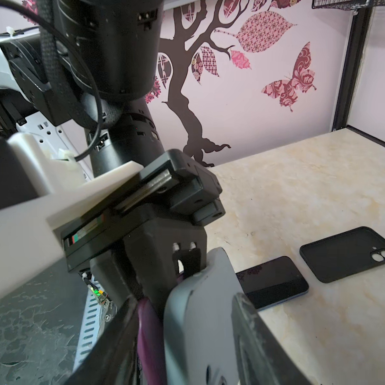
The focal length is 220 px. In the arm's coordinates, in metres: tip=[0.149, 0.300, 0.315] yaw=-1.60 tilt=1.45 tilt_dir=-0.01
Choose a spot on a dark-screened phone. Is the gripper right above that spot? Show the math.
Dark-screened phone: pixel (272, 283)
Going straight down, the gripper lands at: (183, 311)
Gap right in the picture ≈ 0.113 m
Gap up in the picture ≈ 0.173 m
Picture right, in the arm's axes = (cos(yaw), sin(yaw)) = (cos(-1.60), sin(-1.60)) = (-0.029, -1.000)
Picture up, in the arm's axes = (-sin(yaw), cos(yaw)) = (1.000, -0.029)
Move = gap right × picture right + gap up × picture up = 0.113 × (-0.029, -1.000) + 0.173 × (1.000, -0.029) = (0.170, -0.118) m
Target = tip + move = (0.149, 0.300) + (0.170, -0.118) = (0.319, 0.182) m
Distance to move = √(0.170² + (-0.118)²) = 0.207 m
Lined up (within 0.02 m)? 0.207 ≥ 0.02, so no
